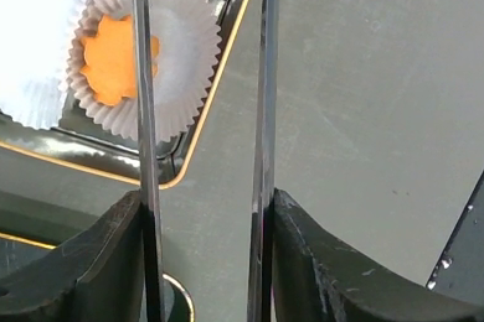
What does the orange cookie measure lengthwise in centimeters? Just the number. 4.2
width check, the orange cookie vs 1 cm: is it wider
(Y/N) Y
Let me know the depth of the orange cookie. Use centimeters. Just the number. 22.6
